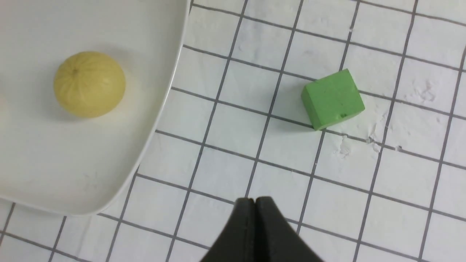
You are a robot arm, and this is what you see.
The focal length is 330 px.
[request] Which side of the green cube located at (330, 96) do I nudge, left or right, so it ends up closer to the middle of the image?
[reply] Right
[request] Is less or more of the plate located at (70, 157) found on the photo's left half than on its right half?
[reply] More
